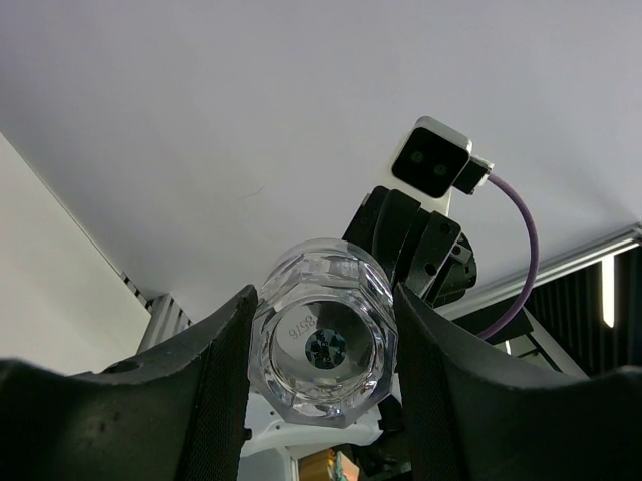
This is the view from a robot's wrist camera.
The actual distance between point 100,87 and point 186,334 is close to 59.2 cm.
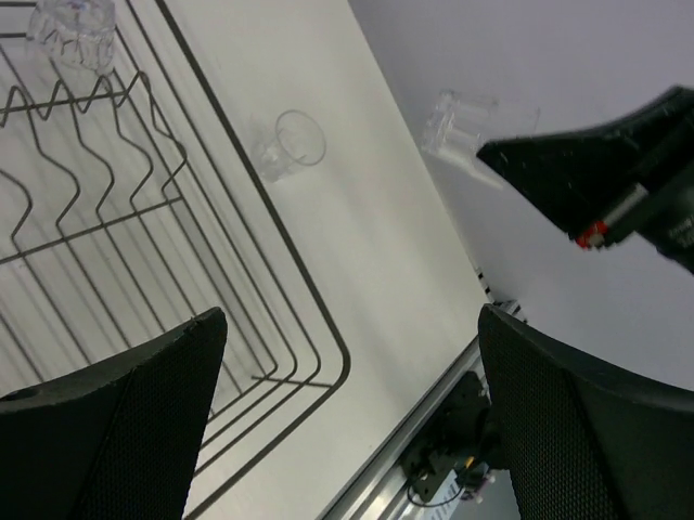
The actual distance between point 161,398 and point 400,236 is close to 54.2 cm.
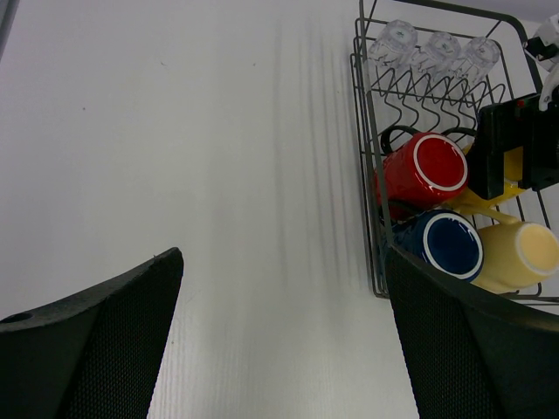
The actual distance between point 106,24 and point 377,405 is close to 61.0 cm.
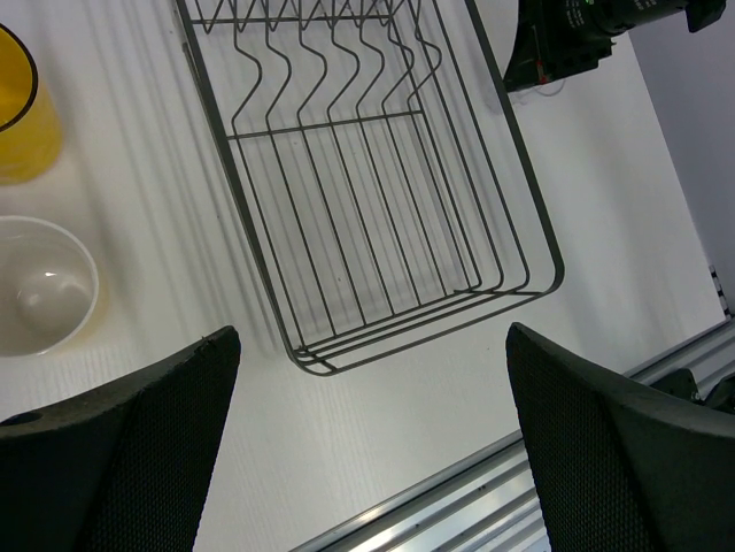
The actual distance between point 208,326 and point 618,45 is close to 68.6 cm.
